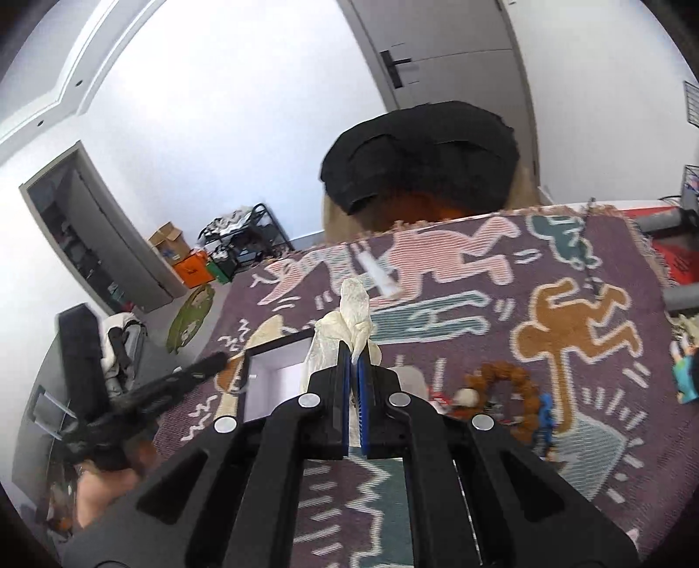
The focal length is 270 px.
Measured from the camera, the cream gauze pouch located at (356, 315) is 12.8cm away.
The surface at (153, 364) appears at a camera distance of 123.1cm.
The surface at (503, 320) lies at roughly 27.9cm from the camera.
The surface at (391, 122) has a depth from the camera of 55.7cm.
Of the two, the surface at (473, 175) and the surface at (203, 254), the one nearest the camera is the surface at (473, 175).
